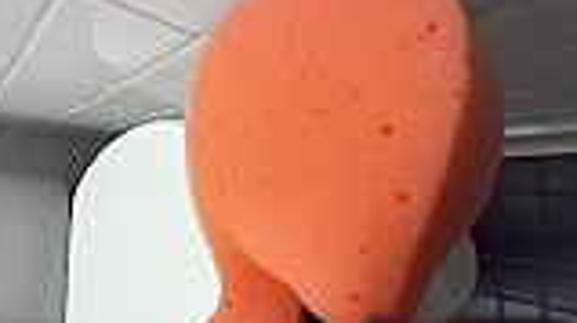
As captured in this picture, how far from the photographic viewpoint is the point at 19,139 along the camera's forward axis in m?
0.59

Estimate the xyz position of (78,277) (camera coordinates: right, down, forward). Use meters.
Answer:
(-0.277, 0.153, 0.403)

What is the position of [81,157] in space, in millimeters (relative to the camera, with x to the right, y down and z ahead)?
(-438, -8, 655)

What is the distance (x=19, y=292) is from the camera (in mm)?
470

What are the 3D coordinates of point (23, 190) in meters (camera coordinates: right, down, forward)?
(-0.431, 0.047, 0.498)

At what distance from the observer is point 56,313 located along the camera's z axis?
1.625 ft

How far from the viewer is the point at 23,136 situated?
593 mm

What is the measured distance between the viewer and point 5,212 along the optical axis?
0.48 m

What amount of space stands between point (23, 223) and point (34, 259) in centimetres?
6.0

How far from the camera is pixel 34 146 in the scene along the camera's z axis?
60.6 cm

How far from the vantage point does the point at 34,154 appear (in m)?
0.61

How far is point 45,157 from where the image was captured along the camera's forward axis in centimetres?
61.7

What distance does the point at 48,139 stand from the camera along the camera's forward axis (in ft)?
2.03
